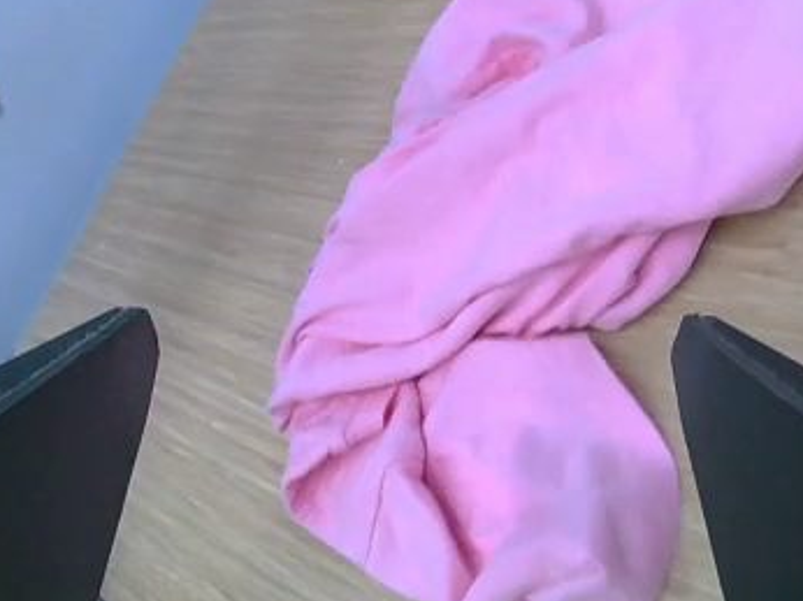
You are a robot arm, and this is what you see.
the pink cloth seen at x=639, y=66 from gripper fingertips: 28.2 cm
